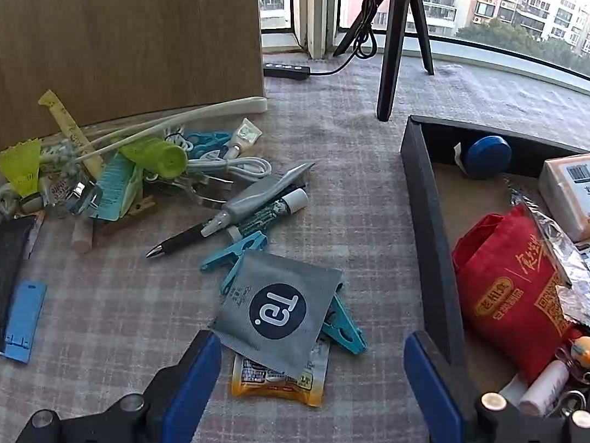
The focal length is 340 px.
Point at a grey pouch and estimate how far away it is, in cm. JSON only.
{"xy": [270, 318], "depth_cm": 20.9}
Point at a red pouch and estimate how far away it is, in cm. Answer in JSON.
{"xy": [506, 274], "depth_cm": 19.7}
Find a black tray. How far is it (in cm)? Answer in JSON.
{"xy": [430, 138], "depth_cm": 28.5}
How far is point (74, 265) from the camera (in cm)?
24.4
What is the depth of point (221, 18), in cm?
28.7
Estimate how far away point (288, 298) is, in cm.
21.4
